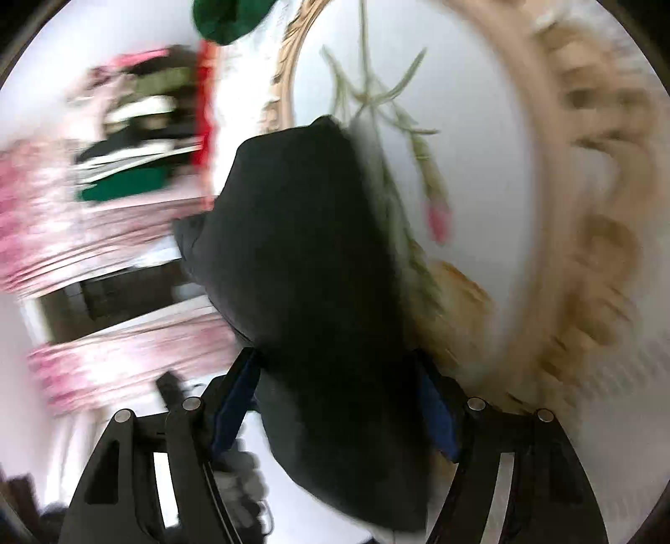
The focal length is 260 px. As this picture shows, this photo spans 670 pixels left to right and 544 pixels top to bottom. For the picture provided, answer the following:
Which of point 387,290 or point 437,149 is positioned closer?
point 437,149

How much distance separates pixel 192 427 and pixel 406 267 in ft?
0.340

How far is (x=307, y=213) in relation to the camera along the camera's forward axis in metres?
0.101

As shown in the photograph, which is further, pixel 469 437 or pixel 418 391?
pixel 418 391

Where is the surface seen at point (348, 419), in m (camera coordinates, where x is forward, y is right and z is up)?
(0.100, 0.006, -0.059)

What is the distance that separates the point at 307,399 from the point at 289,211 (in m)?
0.081

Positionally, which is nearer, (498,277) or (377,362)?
(498,277)

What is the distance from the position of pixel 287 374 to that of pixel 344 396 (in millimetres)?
27

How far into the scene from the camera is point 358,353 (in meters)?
0.101

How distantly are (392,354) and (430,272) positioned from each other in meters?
0.038

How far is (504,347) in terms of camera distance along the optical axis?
0.076 meters

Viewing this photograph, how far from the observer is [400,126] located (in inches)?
3.37

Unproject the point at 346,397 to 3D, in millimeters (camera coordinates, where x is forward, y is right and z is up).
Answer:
(101, 5, -48)

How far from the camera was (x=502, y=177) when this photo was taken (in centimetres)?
6.0

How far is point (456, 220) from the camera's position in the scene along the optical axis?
0.263 ft

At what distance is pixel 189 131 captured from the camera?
1168 millimetres

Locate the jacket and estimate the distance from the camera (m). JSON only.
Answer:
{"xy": [310, 260], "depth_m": 0.101}

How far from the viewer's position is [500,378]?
0.079 meters
